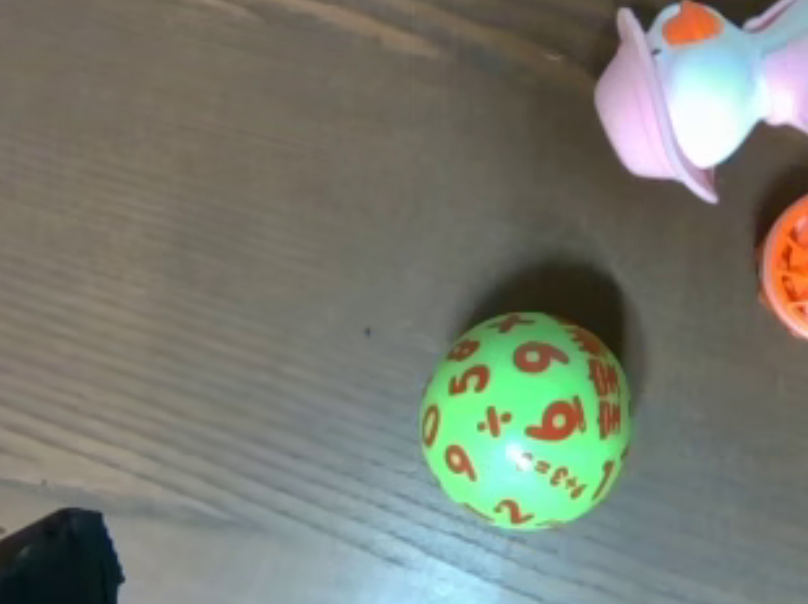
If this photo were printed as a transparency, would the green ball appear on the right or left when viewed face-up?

right

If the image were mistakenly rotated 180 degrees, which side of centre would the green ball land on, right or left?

left

